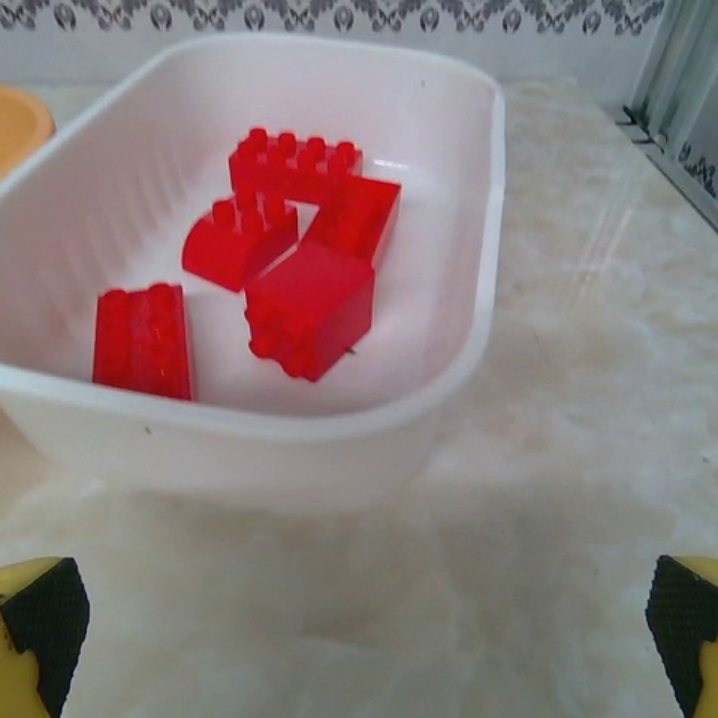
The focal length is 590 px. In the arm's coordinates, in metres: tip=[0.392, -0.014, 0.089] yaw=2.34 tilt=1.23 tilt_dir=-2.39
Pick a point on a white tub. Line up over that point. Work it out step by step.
White tub: pixel (234, 434)
Going straight down, the gripper lands: below the picture
Gap right in the picture ≈ -0.030 m
Gap up in the picture ≈ 0.041 m
Picture right, in the arm's axes = (cos(yaw), sin(yaw)) = (cos(2.34), sin(2.34)) = (-0.696, 0.718)
Picture up, in the arm's axes = (-sin(yaw), cos(yaw)) = (-0.718, -0.696)
Move = gap right × picture right + gap up × picture up = -0.030 × (-0.696, 0.718) + 0.041 × (-0.718, -0.696) = (-0.009, -0.050) m
Goal = tip + move = (0.392, -0.014) + (-0.009, -0.050) = (0.383, -0.064) m
Distance to move = √((-0.009)² + (-0.050)²) = 0.051 m
Lined up before moving (within 0.02 m)? 0.051 ≥ 0.02, so no
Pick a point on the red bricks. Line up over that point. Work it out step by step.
Red bricks: pixel (308, 307)
Going straight down, the gripper lands: below the picture
Gap right in the picture ≈ -0.020 m
Gap up in the picture ≈ 0.119 m
Picture right, in the arm's axes = (cos(yaw), sin(yaw)) = (cos(2.34), sin(2.34)) = (-0.696, 0.718)
Picture up, in the arm's axes = (-sin(yaw), cos(yaw)) = (-0.718, -0.696)
Move = gap right × picture right + gap up × picture up = -0.020 × (-0.696, 0.718) + 0.119 × (-0.718, -0.696) = (-0.072, -0.097) m
Goal = tip + move = (0.392, -0.014) + (-0.072, -0.097) = (0.320, -0.111) m
Distance to move = √((-0.072)² + (-0.097)²) = 0.121 m
Lined up before moving (within 0.02 m)? 0.121 ≥ 0.02, so no
